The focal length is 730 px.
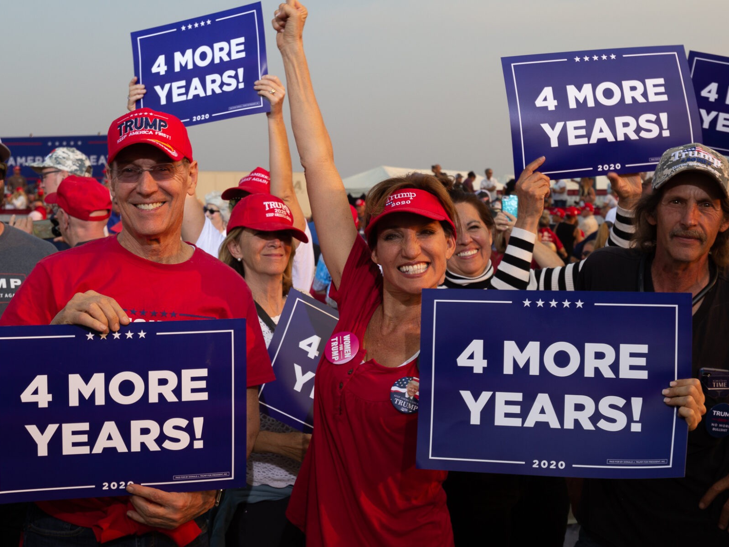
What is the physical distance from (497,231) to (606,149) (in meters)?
2.02

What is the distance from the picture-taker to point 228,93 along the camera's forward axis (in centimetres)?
468

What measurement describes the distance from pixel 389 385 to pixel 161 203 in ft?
3.39

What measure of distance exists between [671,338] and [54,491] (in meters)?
2.11

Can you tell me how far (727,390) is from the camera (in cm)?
265

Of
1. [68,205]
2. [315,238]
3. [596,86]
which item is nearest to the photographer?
[596,86]

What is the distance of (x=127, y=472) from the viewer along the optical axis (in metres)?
2.39

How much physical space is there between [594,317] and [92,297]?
1.68 m

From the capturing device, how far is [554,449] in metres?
2.53

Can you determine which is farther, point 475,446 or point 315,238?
point 315,238

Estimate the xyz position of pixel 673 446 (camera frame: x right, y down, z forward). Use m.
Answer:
(1.06, 0.59, 2.50)

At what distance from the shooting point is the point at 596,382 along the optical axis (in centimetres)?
252

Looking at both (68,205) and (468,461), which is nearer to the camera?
(468,461)

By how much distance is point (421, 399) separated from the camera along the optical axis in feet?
8.10

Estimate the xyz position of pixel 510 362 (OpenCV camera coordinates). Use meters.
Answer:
(0.51, 0.31, 2.54)

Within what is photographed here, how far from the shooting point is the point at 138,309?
2.49m

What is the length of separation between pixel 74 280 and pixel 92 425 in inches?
19.4

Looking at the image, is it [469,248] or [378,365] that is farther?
[469,248]

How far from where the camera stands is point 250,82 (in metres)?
4.68

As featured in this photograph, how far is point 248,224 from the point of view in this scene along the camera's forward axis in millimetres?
3882

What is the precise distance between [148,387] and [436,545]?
3.73ft

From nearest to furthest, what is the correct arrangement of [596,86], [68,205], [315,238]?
[596,86] < [68,205] < [315,238]

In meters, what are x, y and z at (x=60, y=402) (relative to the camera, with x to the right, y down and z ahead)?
(-0.99, 0.42, 2.35)
